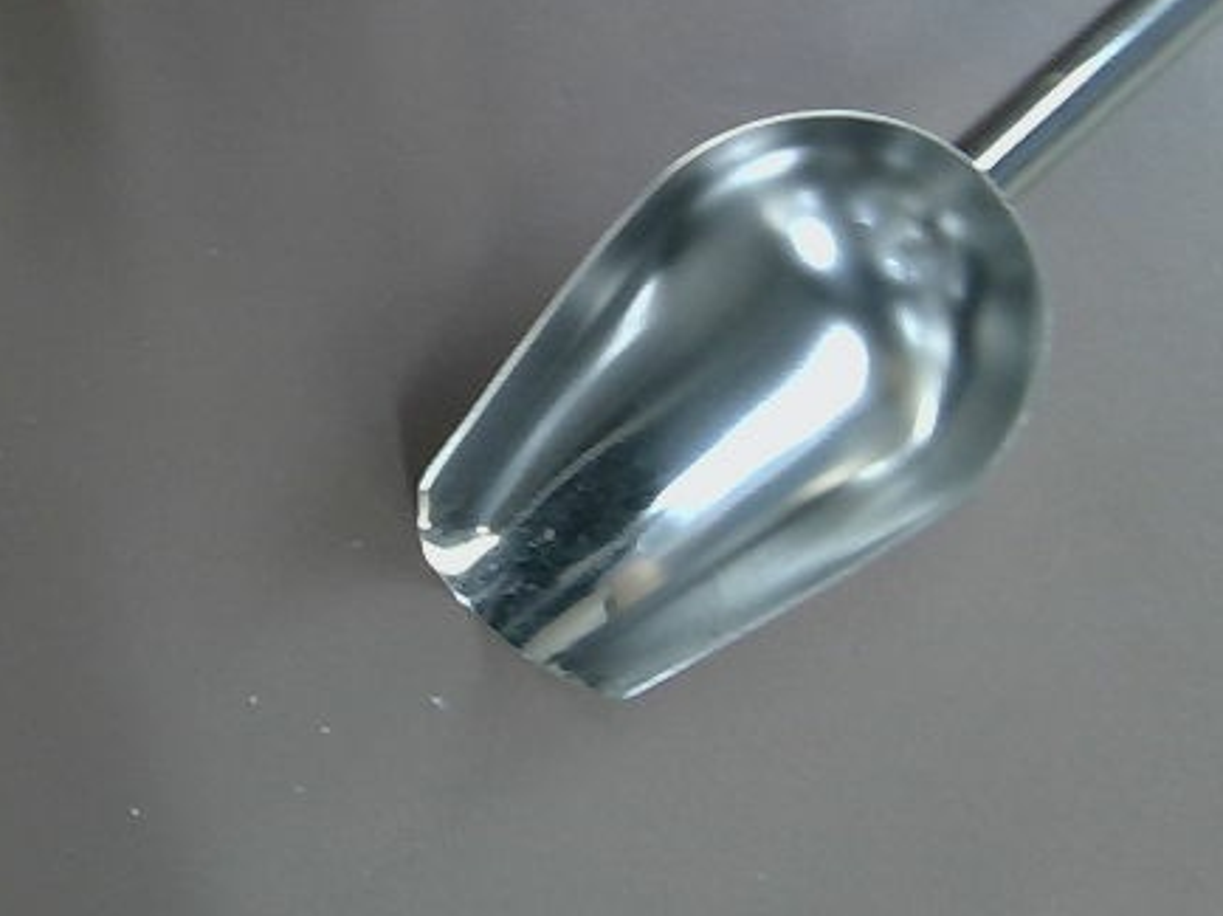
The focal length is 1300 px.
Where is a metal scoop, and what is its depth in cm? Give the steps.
Location: (779, 370)
Edges: (755, 124), (1034, 361)
Apparent span = √((1034 - 755)² + (361 - 124)²) = 366 px
Real span ≈ 7.9 cm
Distance from the camera = focal length × real span / apparent span = 1300 × 7.9 / 366 = 28.1 cm
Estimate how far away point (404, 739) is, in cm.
31.2
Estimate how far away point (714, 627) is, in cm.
29.4
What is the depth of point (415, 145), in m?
0.310
